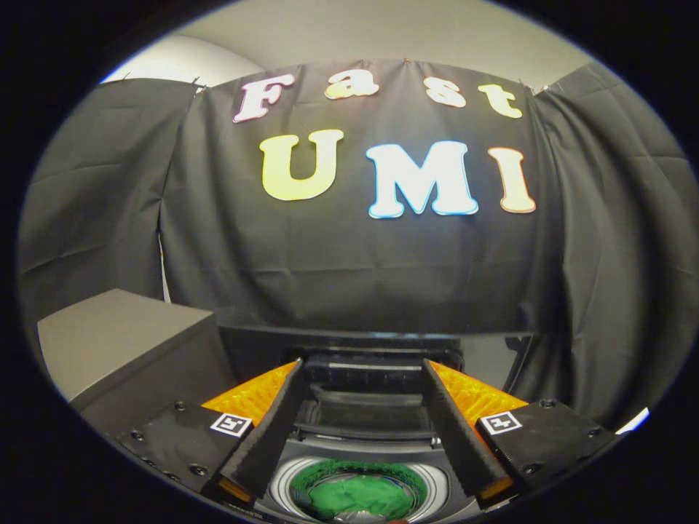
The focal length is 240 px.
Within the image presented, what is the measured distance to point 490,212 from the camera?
0.679 meters

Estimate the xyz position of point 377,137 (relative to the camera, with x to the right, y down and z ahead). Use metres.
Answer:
(0.091, -0.512, 0.726)

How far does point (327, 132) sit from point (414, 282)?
27.70 inches

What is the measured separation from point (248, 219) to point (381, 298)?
573 mm

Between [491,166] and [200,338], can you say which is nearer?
[200,338]

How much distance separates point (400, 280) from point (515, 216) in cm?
50.2

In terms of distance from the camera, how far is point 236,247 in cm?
80.2

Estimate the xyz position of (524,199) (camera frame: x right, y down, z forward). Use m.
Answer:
(0.638, -0.272, 0.657)

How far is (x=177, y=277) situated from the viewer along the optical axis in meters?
0.763

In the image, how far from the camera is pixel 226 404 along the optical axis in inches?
2.99

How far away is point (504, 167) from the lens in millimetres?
657

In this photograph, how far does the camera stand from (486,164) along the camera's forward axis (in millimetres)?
667

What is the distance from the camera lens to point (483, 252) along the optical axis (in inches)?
27.33

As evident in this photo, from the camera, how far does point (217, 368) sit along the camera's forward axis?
265mm

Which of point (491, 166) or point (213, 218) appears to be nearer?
point (491, 166)

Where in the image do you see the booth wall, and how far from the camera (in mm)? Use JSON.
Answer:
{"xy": [346, 269], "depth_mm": 776}

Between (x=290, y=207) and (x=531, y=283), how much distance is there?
37.32 inches

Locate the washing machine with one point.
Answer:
(360, 407)
